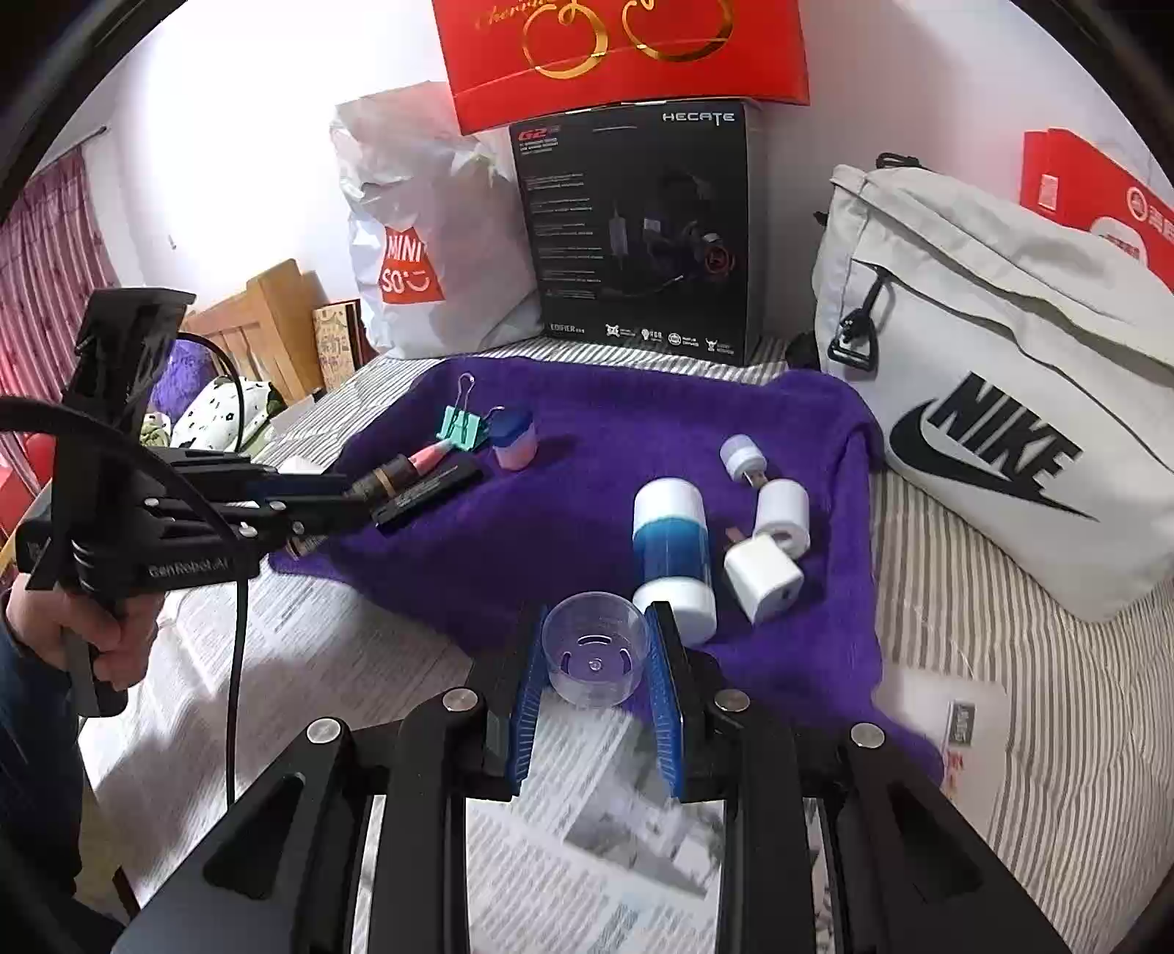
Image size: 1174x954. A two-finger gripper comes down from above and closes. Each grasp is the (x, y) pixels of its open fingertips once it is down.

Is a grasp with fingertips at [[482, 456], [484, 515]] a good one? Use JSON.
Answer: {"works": false, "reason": "slips"}

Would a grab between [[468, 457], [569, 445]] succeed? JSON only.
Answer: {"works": true}

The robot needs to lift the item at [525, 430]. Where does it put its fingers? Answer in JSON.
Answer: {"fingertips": [[482, 462], [556, 440]]}

